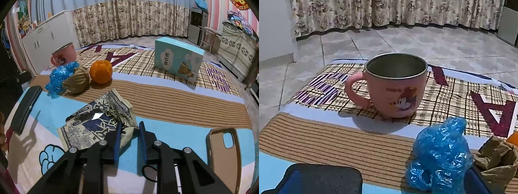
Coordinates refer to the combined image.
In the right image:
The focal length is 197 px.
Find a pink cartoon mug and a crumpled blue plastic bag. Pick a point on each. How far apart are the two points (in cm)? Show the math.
Pink cartoon mug: pixel (395, 86), depth ≈ 21.9 cm
Crumpled blue plastic bag: pixel (438, 161), depth ≈ 17.1 cm
Gap in the image plane ≈ 8.3 cm
Depth gap = 21.9 - 17.1 = 4.8 cm
Total distance = √(gap in the image plane² + depth gap²) = √(8.3² + 4.8²) = 9.6 cm
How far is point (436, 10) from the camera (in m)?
2.154
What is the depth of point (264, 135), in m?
0.228
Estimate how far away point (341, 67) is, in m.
0.376
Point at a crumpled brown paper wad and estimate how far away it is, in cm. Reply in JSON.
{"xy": [499, 159], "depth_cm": 17.9}
